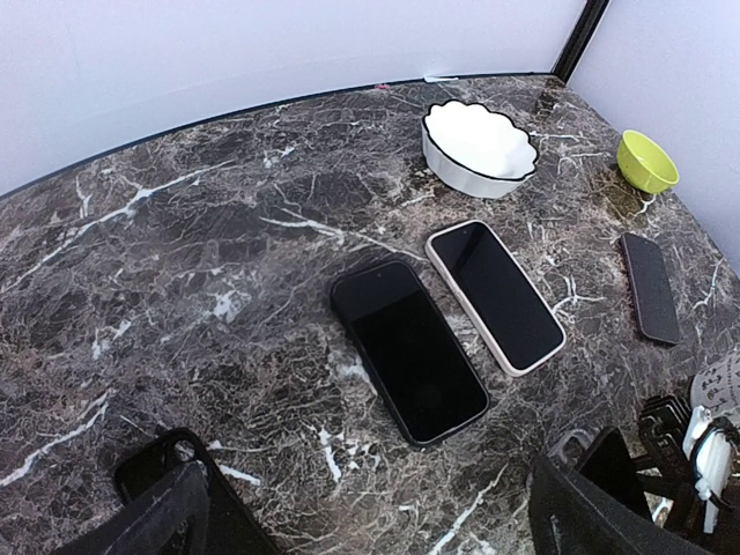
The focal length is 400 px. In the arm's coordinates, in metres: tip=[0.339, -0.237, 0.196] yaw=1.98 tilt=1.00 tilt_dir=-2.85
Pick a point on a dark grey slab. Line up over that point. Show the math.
Dark grey slab: at (168, 268)
Going straight down, the gripper lands at: (323, 501)
Offset right in the picture ≈ -0.143 m
Offset up in the picture ≈ 0.178 m
Picture right, in the arm's axes = (cos(yaw), sin(yaw)) = (cos(1.98), sin(1.98)) = (-0.398, 0.917)
Picture up, in the arm's axes = (-sin(yaw), cos(yaw)) = (-0.917, -0.398)
Move = offset right × picture right + offset up × picture up = -0.143 × (-0.398, 0.917) + 0.178 × (-0.917, -0.398) = (-0.106, -0.202) m
Goal = tip + move = (0.339, -0.237) + (-0.106, -0.202) = (0.233, -0.439) m
Distance to move = √((-0.106)² + (-0.202)²) = 0.228 m
Lined up already (within 0.02 m)? 0.228 ≥ 0.02, so no
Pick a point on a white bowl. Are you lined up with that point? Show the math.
White bowl: at (479, 153)
Going straight down, the gripper lands at: (323, 501)
Offset right in the picture ≈ 0.168 m
Offset up in the picture ≈ 0.363 m
Picture right, in the arm's axes = (cos(yaw), sin(yaw)) = (cos(1.98), sin(1.98)) = (-0.398, 0.917)
Picture up, in the arm's axes = (-sin(yaw), cos(yaw)) = (-0.917, -0.398)
Move = offset right × picture right + offset up × picture up = 0.168 × (-0.398, 0.917) + 0.363 × (-0.917, -0.398) = (-0.400, 0.010) m
Goal = tip + move = (0.339, -0.237) + (-0.400, 0.010) = (-0.061, -0.227) m
Distance to move = √((-0.400)² + 0.010²) = 0.400 m
Lined up (within 0.02 m)? 0.400 ≥ 0.02, so no
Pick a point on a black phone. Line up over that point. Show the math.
Black phone: at (651, 294)
Going straight down, the gripper lands at: (323, 501)
Offset right in the picture ≈ 0.370 m
Offset up in the picture ≈ 0.185 m
Picture right, in the arm's axes = (cos(yaw), sin(yaw)) = (cos(1.98), sin(1.98)) = (-0.398, 0.917)
Picture up, in the arm's axes = (-sin(yaw), cos(yaw)) = (-0.917, -0.398)
Move = offset right × picture right + offset up × picture up = 0.370 × (-0.398, 0.917) + 0.185 × (-0.917, -0.398) = (-0.317, 0.266) m
Goal = tip + move = (0.339, -0.237) + (-0.317, 0.266) = (0.022, 0.029) m
Distance to move = √((-0.317)² + 0.266²) = 0.414 m
Lined up already (within 0.02 m)? 0.414 ≥ 0.02, so no
